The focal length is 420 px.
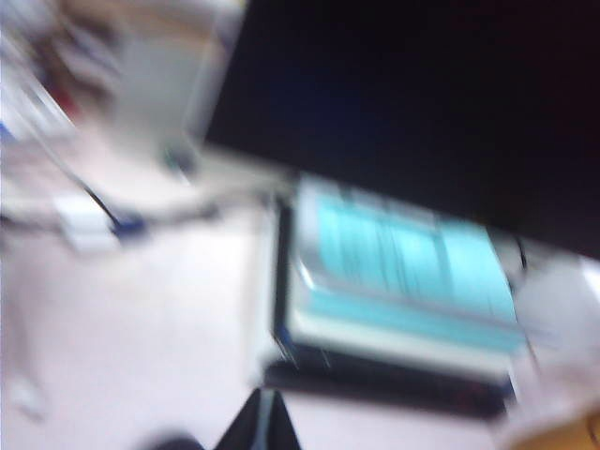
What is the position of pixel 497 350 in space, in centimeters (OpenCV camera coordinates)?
(20.1, 13.2, 45.4)

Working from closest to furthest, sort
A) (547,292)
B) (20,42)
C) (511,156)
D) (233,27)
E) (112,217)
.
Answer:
(233,27) < (511,156) < (112,217) < (20,42) < (547,292)

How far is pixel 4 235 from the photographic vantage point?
0.393 meters

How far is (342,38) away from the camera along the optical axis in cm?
26.4

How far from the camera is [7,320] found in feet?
1.155

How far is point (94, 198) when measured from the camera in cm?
45.6

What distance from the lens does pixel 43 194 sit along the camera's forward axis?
44.3 centimetres

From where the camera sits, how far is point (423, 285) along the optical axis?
0.438m

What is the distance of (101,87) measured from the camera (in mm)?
524

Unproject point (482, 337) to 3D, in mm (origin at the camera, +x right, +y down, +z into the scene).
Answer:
(179, 114, 440)

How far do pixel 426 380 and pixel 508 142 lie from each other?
0.246 meters

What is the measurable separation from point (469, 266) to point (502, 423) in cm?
18.5

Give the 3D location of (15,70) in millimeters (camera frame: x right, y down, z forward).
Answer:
(-330, -175, 480)

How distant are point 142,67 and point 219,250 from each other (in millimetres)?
213

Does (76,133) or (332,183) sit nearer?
(332,183)

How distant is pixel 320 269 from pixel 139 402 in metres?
0.188

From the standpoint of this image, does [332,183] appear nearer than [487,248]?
Yes

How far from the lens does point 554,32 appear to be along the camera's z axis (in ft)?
0.862

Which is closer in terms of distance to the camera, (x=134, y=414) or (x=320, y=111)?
(x=320, y=111)

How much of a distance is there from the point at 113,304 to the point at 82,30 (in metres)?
0.330

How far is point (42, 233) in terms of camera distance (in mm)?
415

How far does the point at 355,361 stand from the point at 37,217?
343mm

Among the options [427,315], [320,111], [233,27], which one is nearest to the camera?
[233,27]
